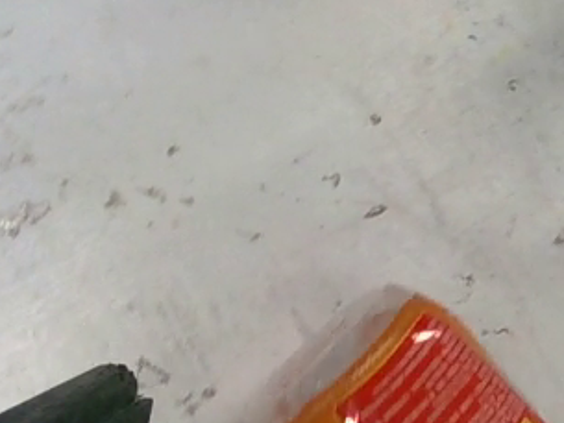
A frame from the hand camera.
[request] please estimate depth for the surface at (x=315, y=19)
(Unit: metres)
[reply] roughly 0.385 metres
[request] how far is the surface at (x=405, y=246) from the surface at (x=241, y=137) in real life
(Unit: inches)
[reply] roughly 3.5 inches
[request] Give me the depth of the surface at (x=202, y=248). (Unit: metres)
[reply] roughly 0.346 metres
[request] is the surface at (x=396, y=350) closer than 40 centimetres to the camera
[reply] yep
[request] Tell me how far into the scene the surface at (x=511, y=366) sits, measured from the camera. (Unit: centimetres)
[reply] roughly 35.9 centimetres
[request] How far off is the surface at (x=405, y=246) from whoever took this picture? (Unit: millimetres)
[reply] roughly 364 millimetres
